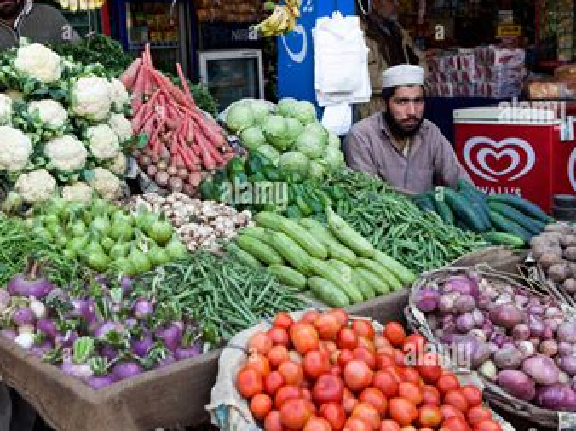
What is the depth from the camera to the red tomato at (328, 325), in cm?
266.0
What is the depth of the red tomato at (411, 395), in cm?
246.9
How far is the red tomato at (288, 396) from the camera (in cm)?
239.1
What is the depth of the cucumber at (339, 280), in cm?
317.2
